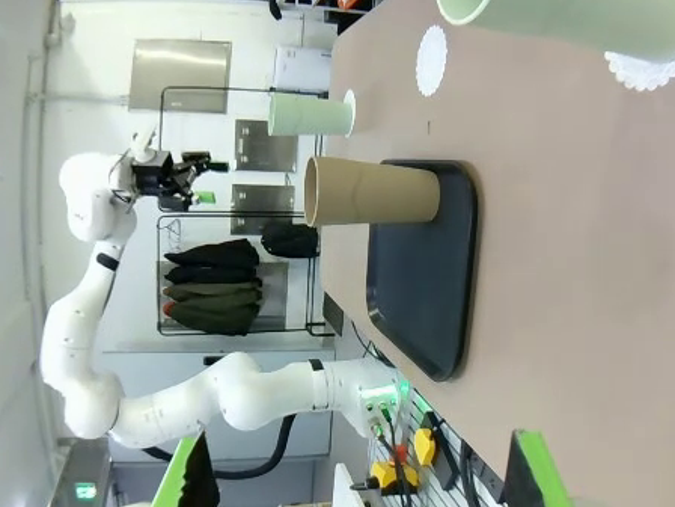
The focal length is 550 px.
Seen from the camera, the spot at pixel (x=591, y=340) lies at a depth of 393 mm.
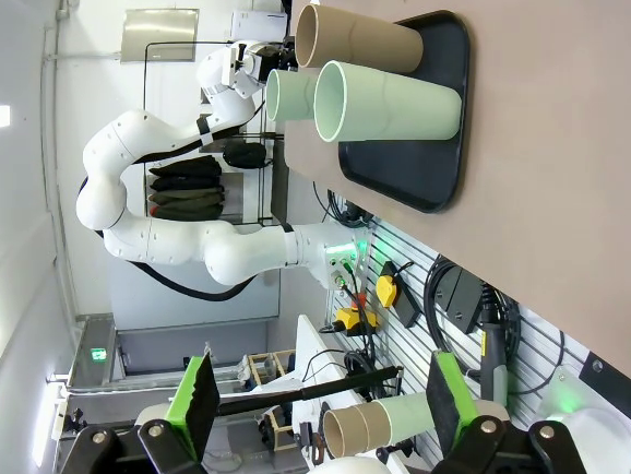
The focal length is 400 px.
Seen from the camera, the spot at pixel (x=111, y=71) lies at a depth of 3651 mm.
